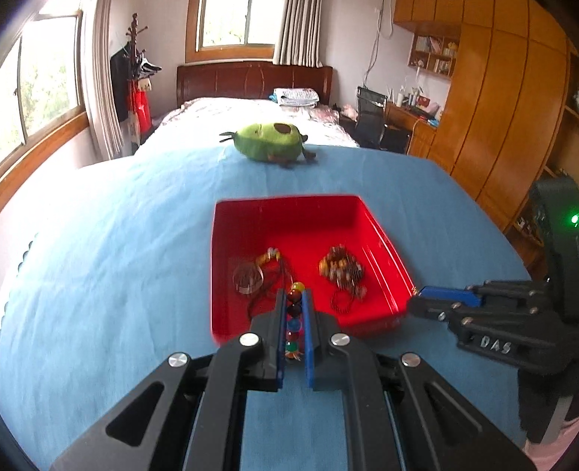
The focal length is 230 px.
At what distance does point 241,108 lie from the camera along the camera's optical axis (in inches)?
77.60

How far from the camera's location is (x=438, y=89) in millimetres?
2032

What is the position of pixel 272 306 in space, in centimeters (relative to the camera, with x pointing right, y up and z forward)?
(-2.4, -9.5, 30.0)

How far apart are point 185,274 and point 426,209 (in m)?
0.558

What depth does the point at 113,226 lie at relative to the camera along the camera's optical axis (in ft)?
1.239

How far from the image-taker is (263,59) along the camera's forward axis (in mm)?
2030

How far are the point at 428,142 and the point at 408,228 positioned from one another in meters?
2.004

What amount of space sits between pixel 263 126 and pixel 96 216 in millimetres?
471

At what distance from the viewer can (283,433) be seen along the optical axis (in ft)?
0.598

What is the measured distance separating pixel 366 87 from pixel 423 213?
2.750m

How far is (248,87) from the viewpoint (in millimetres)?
2200

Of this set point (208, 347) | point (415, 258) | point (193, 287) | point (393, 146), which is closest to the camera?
point (208, 347)

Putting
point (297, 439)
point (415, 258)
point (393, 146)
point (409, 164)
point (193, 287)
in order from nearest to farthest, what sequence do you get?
point (297, 439), point (193, 287), point (415, 258), point (409, 164), point (393, 146)

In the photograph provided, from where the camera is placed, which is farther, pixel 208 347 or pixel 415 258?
pixel 415 258

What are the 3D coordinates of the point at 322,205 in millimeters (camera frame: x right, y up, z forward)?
(58, 52, 395)

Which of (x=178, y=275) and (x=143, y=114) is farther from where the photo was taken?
(x=143, y=114)

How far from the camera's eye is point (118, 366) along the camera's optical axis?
0.657 feet

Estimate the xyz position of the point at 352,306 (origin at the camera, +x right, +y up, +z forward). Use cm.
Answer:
(9.0, -10.1, 30.9)

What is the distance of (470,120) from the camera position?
126.1 centimetres

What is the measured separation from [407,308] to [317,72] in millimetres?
2831

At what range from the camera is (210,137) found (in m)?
1.465

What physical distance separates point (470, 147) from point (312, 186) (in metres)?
1.753

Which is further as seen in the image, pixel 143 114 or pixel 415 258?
pixel 143 114
